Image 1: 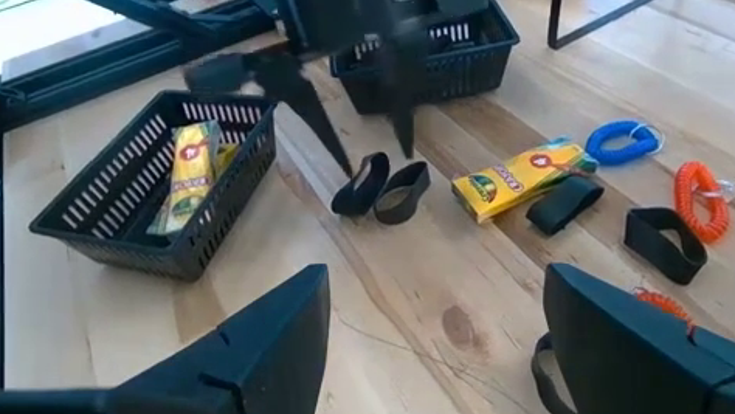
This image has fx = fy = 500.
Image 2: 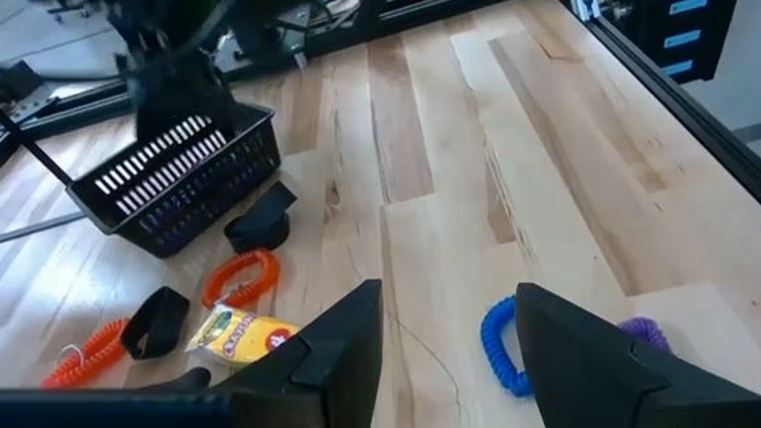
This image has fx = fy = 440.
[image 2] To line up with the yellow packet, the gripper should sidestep left.
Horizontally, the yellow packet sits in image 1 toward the right.
